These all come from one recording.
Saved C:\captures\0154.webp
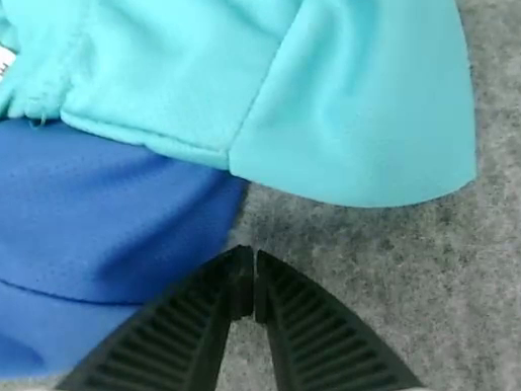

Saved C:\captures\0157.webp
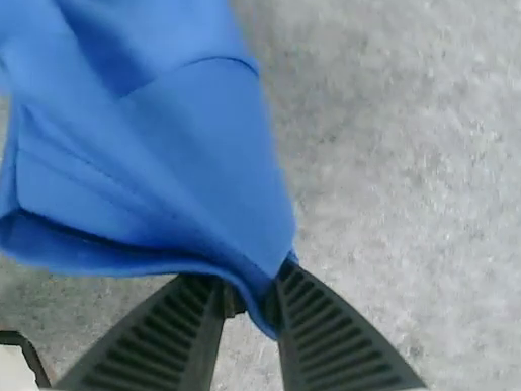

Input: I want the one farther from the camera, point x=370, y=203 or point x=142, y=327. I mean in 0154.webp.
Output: Point x=370, y=203.
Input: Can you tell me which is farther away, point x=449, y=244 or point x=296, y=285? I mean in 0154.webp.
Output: Point x=449, y=244.
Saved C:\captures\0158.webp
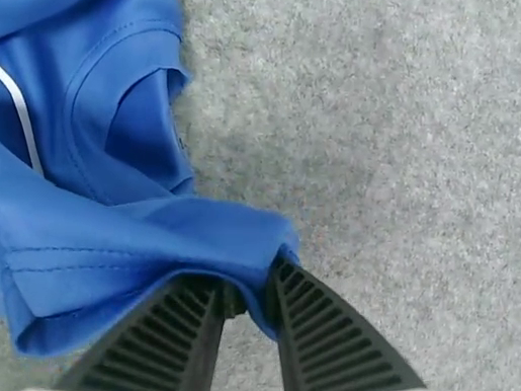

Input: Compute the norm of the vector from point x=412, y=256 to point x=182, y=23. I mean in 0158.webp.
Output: 0.201 m.
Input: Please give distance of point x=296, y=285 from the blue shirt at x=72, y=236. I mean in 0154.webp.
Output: 0.058 m.
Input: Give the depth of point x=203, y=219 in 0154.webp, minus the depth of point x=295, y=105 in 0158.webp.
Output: -0.139 m.
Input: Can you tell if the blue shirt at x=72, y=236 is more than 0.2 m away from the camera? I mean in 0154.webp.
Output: No.
